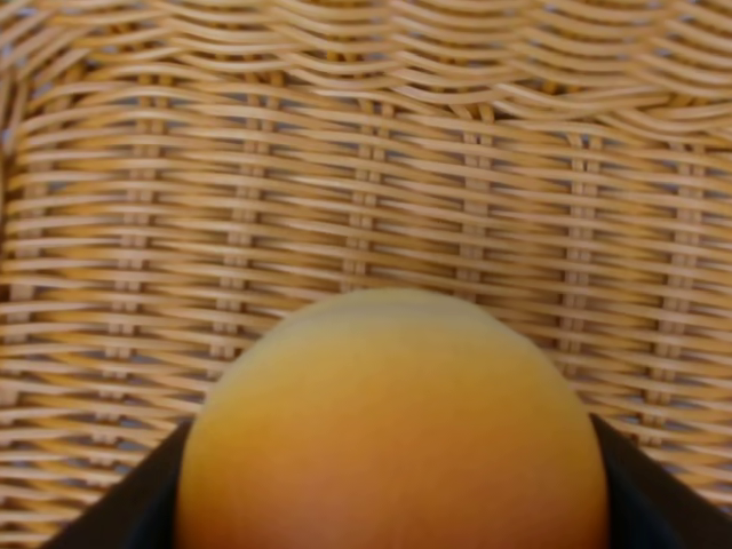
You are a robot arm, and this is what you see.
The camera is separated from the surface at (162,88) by 0.156 metres.
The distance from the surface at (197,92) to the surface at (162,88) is 0.007 metres.
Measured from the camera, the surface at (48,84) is 0.159 metres away.
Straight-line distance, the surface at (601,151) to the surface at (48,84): 0.127 metres.
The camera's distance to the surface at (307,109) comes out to 0.157 metres.
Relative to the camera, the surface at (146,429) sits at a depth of 0.162 metres.
